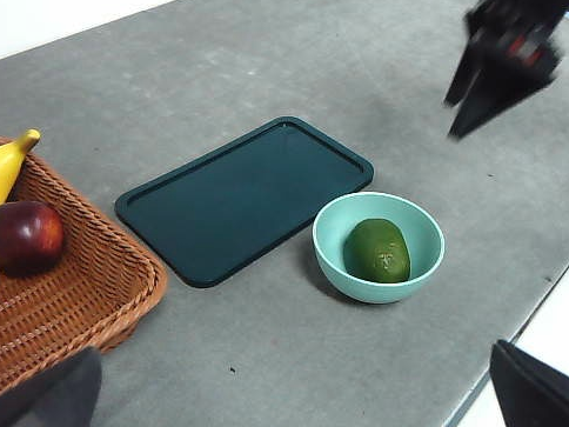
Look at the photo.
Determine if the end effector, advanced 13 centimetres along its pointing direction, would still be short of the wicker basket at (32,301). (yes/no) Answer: yes
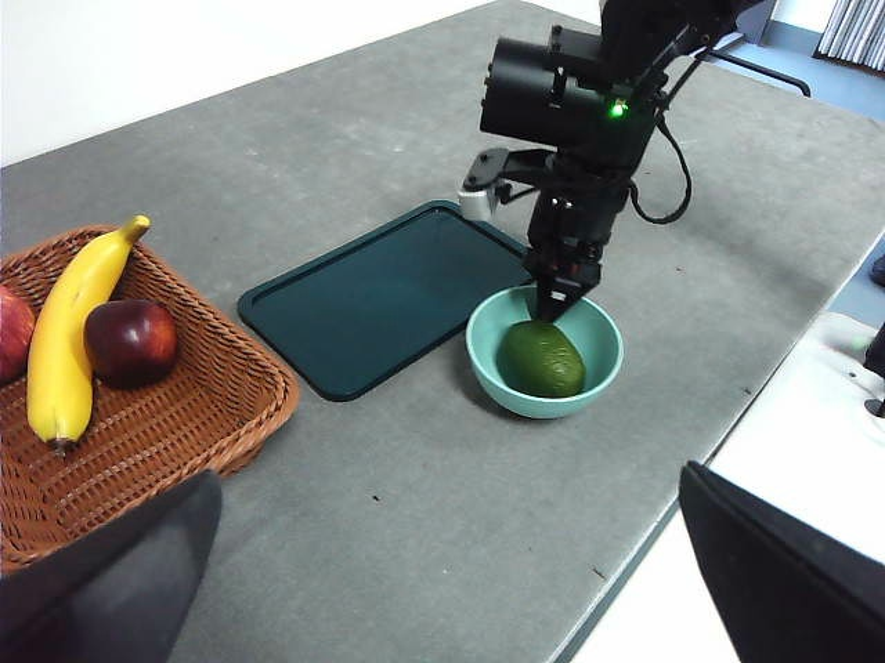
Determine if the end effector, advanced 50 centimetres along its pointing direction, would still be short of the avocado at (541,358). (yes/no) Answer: no
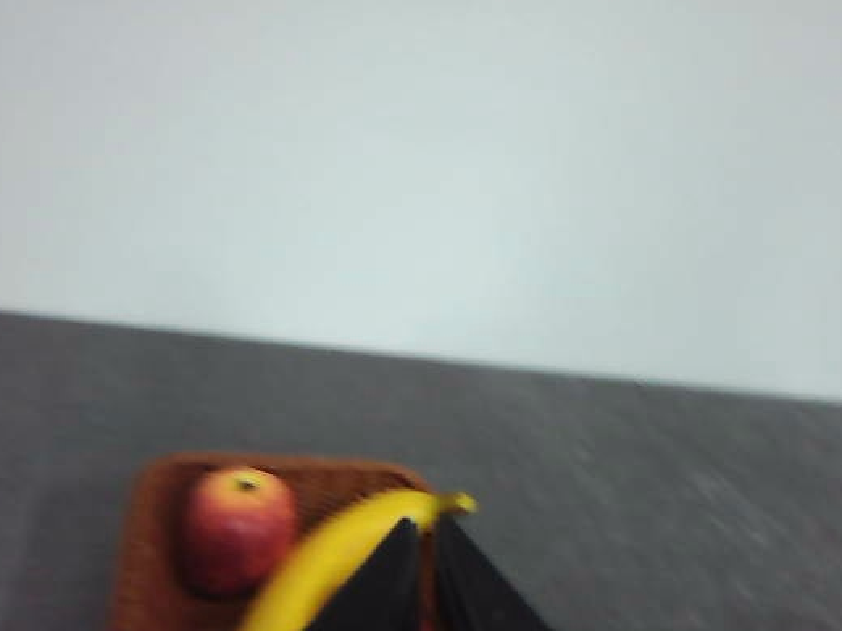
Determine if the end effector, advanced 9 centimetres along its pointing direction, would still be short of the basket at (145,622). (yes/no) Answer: yes
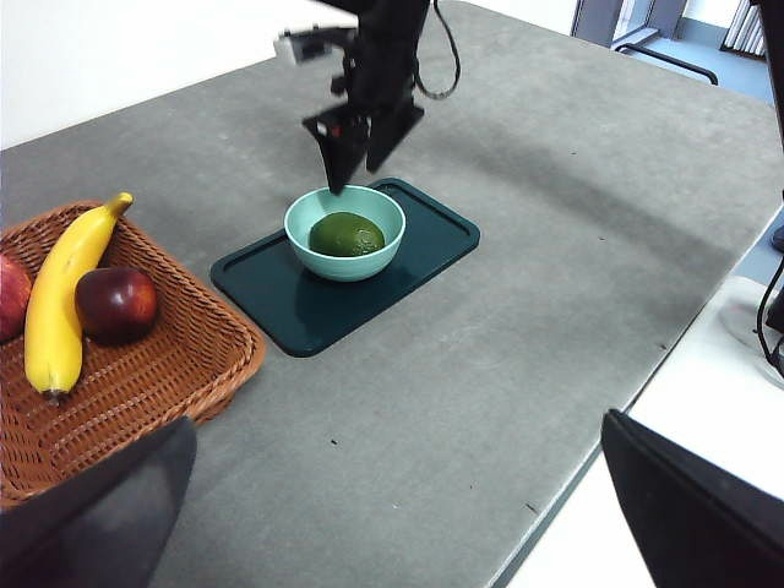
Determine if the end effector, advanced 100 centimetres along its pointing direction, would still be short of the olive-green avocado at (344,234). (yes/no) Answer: no
